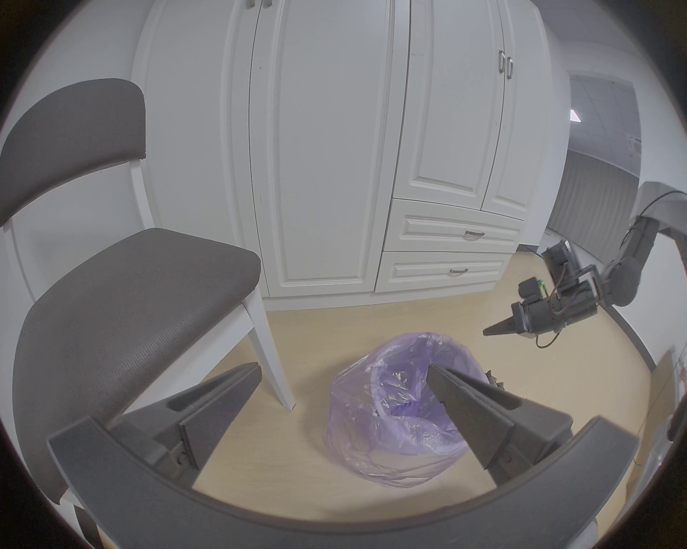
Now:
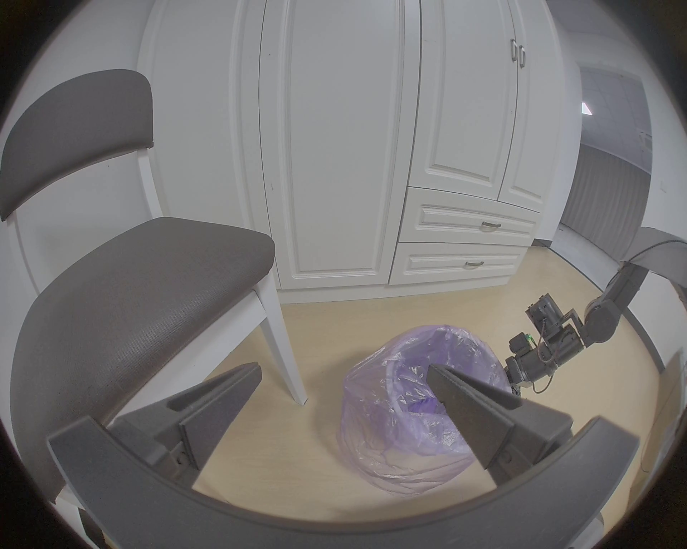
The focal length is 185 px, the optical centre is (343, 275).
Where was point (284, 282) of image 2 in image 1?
[273, 291]
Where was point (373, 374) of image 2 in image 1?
[355, 380]
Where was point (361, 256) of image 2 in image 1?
[347, 265]
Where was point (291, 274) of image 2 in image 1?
[279, 282]
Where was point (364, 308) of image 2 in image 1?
[350, 315]
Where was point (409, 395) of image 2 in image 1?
[393, 399]
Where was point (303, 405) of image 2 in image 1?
[291, 410]
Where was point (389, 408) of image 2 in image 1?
[373, 412]
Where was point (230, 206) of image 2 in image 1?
[220, 216]
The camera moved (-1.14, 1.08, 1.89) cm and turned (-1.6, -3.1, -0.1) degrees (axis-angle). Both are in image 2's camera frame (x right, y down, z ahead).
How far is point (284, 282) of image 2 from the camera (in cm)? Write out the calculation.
Match in image 1: (273, 291)
Lens distortion: small
Without the rotation = (273, 291) rotated by (1.6, 3.1, 0.1) degrees = (284, 285)
Shift in y = 285 - 282 = 3 px, too small to triangulate
Estimated depth: about 63.8 cm
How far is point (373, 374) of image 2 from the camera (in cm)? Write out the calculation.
Match in image 1: (355, 380)
Lens distortion: too large to triangulate
Estimated depth: about 26.6 cm
